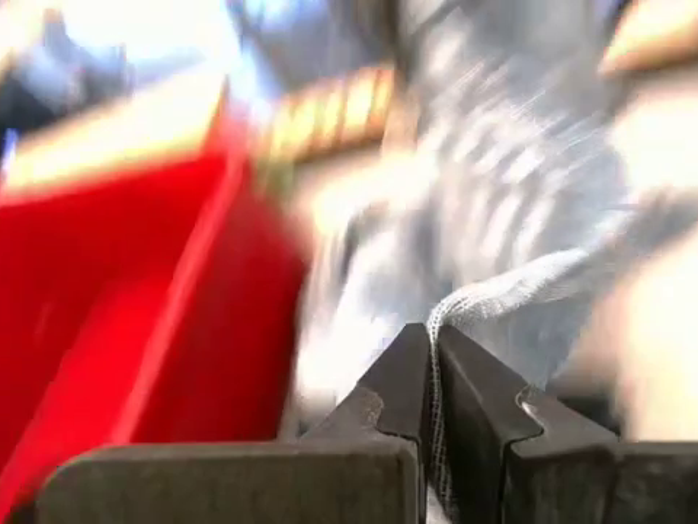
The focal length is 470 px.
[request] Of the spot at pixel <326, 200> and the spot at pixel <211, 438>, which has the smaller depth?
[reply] The spot at pixel <211, 438>
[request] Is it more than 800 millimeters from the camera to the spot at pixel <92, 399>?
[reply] No
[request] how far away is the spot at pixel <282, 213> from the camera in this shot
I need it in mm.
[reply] 565 millimeters
